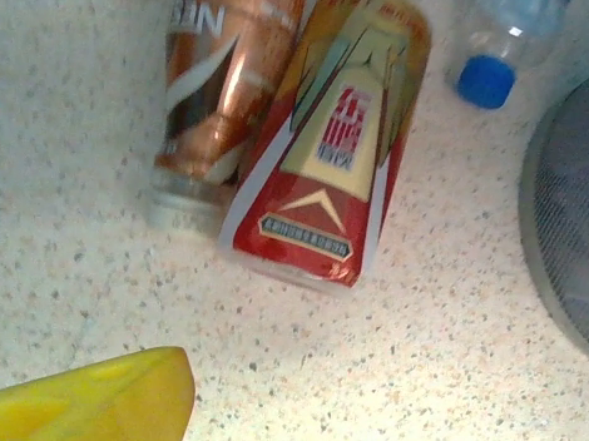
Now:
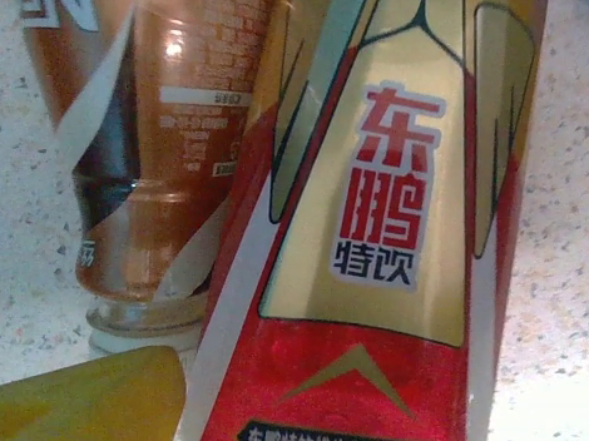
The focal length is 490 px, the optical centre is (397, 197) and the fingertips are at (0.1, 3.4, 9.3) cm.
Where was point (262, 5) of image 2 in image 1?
[290, 46]
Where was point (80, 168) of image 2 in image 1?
[182, 103]
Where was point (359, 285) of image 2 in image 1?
[326, 164]
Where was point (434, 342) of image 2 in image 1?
[356, 198]
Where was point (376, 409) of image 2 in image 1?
[326, 221]
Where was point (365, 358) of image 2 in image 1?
[325, 197]
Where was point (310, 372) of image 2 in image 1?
[298, 198]
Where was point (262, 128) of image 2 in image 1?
[288, 96]
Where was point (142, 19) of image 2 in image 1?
[241, 39]
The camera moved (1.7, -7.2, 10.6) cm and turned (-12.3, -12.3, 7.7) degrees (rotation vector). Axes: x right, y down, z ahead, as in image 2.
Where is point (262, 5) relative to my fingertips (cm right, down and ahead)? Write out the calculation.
Same point in image 1: (290, 46)
Lens distortion: small
Without the rotation = (290, 46) rotated by (12.3, 12.3, -7.7) degrees = (364, -63)
Parallax in x = 364 − 262 = 102 px
Pixels from centre = 364 − 397 = -33 px
Depth = (focal length × move right − pixels from centre × move ahead) / parallax = (490 × 1.7 − (-33) × 10.6) / 102 = (833 − (-349.8)) / 102 = 1182.8 / 102 = 11.6 cm
Right of the camera = (x − centre x) × depth / focal length = (262 − 397) × 11.6 / 490 = -3.2 cm
Down from the camera = (y − centre y) × depth / focal length = (5 − 197) × 11.6 / 490 = -4.5 cm
From the fingertips = (right, down, depth) − fingertips = (-3.2, -4.5, 11.6) − (0.1, 3.4, 9.3) = (-3.3, -7.9, 2.3) cm
Would the fingertips close on that exact spot? no
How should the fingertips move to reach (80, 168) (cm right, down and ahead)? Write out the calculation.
Same point in image 1: (182, 103)
Lens distortion: small
Without the rotation = (182, 103) rotated by (12.3, 12.3, -7.7) degrees = (272, 22)
Parallax in x = 272 − 80 = 192 px
Pixels from centre = 272 − 397 = -125 px
Depth = (focal length × move right − pixels from centre × move ahead) / parallax = (490 × 1.7 − (-125) × 10.6) / 192 = (833 − (-1325)) / 192 = 2158 / 192 = 11.2 cm
Right of the camera = (x − centre x) × depth / focal length = (80 − 397) × 11.2 / 490 = -7.2 cm
Down from the camera = (y − centre y) × depth / focal length = (168 − 197) × 11.2 / 490 = -0.7 cm
From the fingertips = (right, down, depth) − fingertips = (-7.2, -0.7, 11.2) − (0.1, 3.4, 9.3) = (-7.3, -4.1, 1.9) cm
Would the fingertips close on that exact spot? no
